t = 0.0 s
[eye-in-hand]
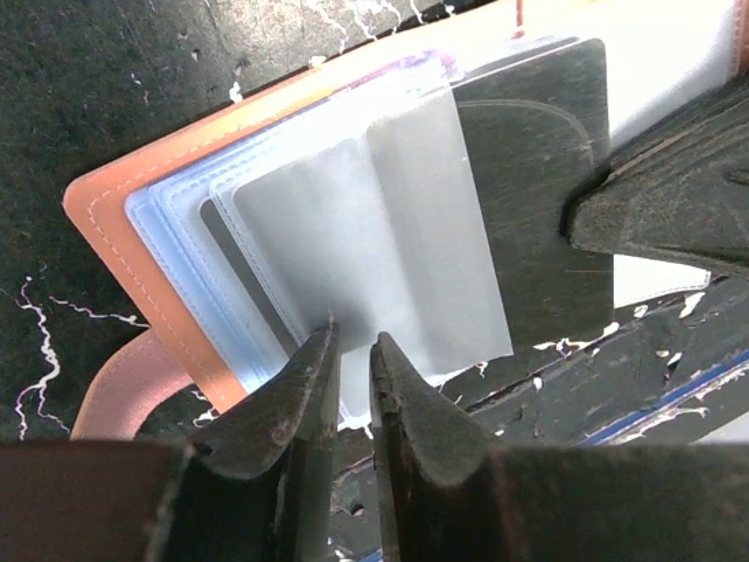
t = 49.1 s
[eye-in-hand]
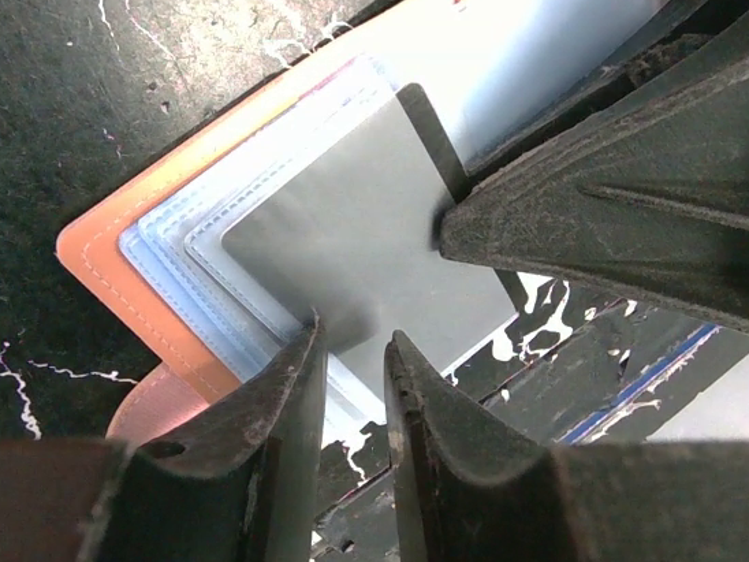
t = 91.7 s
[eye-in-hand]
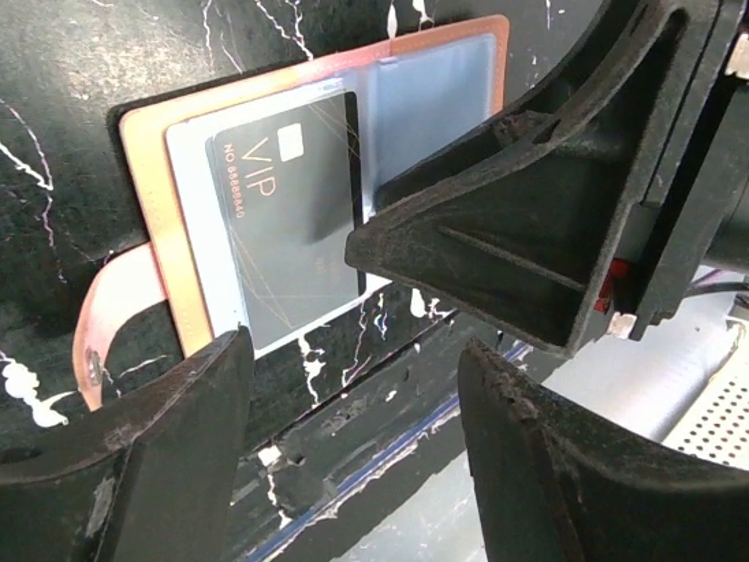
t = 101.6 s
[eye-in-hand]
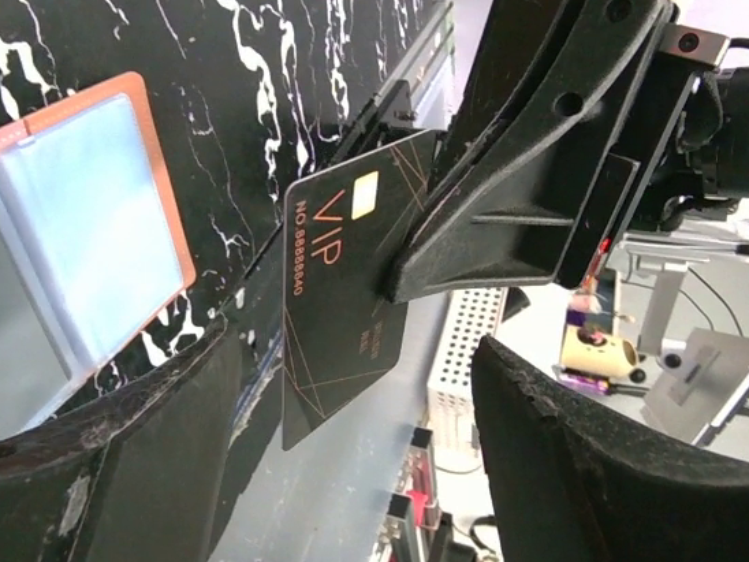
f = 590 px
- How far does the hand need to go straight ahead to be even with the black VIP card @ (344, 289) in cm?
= 1.2
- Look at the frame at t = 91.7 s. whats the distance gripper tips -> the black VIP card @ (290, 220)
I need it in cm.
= 6.8
